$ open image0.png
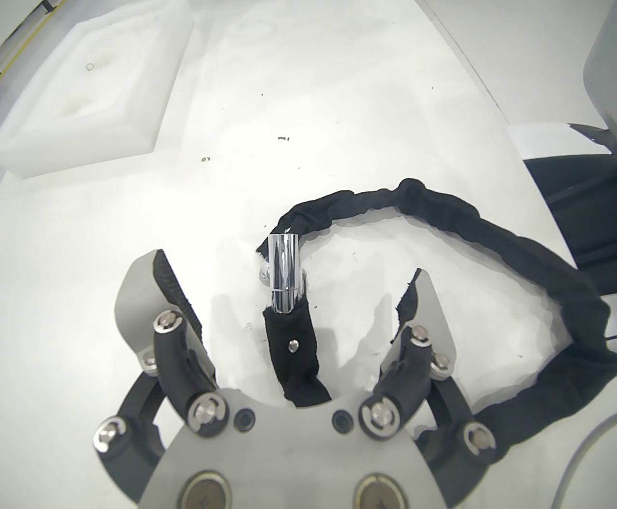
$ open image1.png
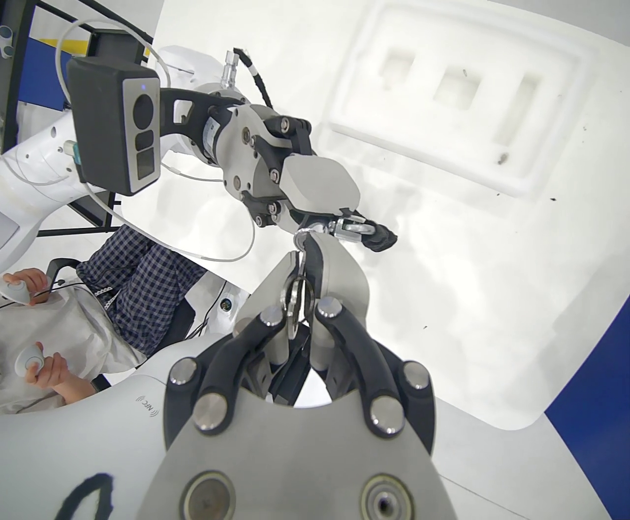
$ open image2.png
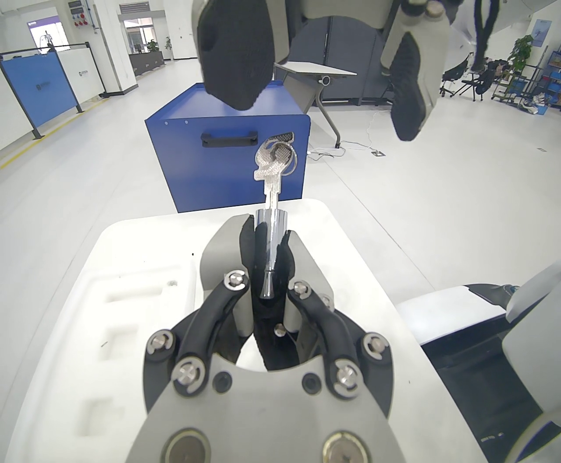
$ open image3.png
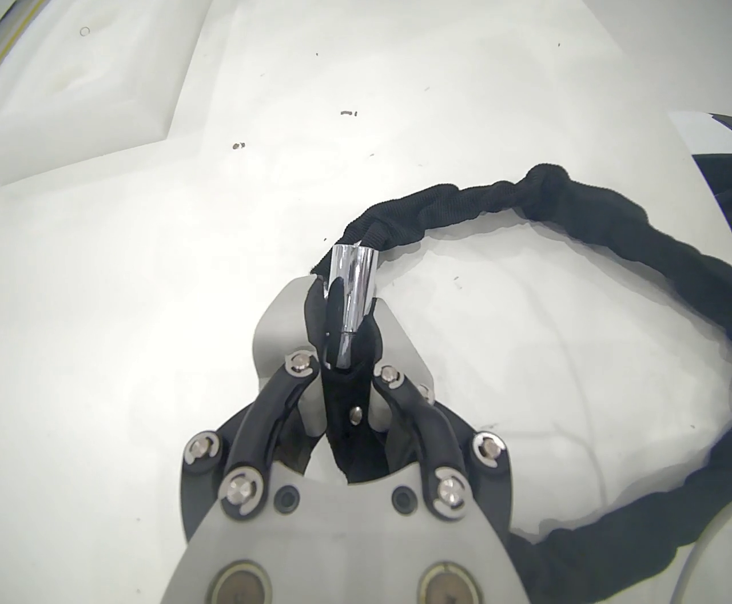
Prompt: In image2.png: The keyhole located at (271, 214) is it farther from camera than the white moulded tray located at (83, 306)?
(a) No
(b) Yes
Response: a

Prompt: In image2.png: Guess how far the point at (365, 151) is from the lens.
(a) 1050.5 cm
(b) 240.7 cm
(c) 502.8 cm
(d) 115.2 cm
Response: b

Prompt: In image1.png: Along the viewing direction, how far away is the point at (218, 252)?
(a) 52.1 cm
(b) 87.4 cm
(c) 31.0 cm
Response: a

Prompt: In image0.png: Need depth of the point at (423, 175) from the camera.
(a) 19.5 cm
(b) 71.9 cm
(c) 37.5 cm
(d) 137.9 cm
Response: a

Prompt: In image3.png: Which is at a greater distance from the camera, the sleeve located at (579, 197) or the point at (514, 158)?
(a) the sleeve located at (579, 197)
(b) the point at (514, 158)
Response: b

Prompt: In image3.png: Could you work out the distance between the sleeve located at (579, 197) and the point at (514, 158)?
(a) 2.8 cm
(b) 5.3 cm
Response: b

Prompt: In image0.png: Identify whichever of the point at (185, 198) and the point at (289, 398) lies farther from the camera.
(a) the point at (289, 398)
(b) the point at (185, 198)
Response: b

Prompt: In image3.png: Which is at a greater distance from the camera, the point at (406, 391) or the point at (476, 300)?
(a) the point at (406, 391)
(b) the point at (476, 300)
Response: b

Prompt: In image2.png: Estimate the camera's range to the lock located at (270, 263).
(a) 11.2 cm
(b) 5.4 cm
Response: a

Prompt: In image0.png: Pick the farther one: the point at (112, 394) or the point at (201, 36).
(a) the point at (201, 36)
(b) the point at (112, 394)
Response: a

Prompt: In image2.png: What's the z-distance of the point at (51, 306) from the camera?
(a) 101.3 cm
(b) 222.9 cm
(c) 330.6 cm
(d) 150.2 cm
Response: a

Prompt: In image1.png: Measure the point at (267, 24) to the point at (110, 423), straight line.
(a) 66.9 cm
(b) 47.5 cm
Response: a

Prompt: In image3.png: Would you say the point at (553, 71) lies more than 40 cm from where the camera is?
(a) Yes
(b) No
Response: b

